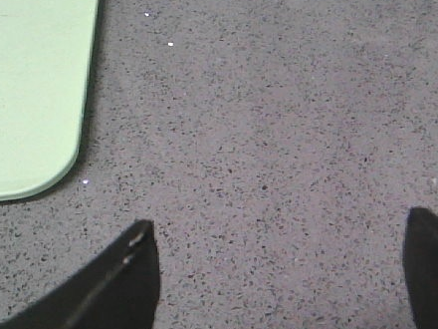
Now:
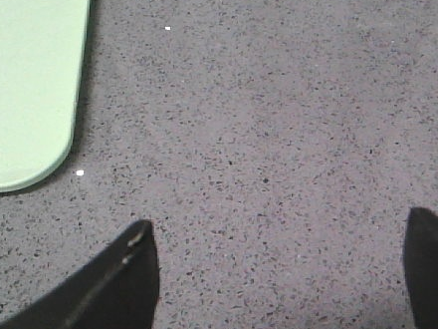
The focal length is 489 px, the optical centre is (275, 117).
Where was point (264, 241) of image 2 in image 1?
[262, 245]
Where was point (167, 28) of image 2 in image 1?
[170, 44]
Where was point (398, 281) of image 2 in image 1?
[392, 283]
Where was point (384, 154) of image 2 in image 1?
[378, 161]
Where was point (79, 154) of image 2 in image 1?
[84, 163]
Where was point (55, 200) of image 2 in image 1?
[61, 208]
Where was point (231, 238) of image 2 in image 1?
[231, 243]
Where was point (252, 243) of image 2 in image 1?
[251, 247]
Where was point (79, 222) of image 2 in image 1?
[84, 228]
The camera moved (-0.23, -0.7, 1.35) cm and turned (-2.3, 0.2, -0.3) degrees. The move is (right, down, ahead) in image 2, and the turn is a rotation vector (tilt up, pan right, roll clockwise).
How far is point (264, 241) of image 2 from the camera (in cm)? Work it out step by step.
In image 1: (262, 245)
Lens distortion: small
With the camera's turn undone = (262, 245) rotated by (2.3, -0.2, 0.3) degrees = (260, 224)
Parallax in y = 224 - 241 = -17 px
Pixels from centre = 224 - 117 = 107 px
Depth = (focal length * move down - pixels from centre * move ahead) / parallax = (489 * (-0.7) - 107 * 1.35) / (-17) = (-342.3 - 144.45) / (-17) = -486.75 / (-17) = 28.6 cm
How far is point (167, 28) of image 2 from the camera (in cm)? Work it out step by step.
In image 1: (170, 44)
Lens distortion: small
With the camera's turn undone = (170, 44) rotated by (2.3, -0.2, 0.3) degrees = (168, 23)
Parallax in y = 23 - 28 = -5 px, too small to triangulate
Depth by eye ≈ 40.5 cm
